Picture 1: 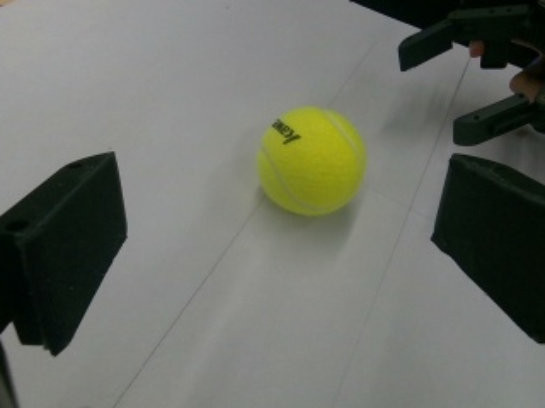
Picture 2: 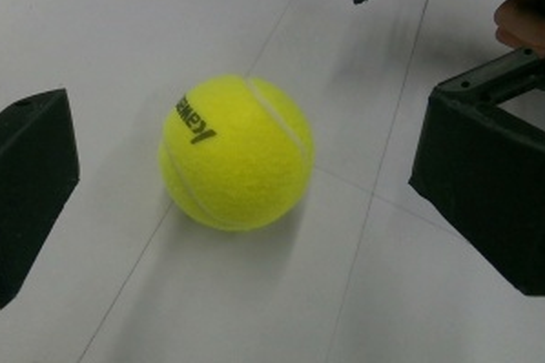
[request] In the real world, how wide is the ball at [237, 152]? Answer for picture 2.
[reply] 2.4 inches
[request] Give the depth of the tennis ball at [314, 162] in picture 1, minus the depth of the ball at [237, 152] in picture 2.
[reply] 2.3 inches
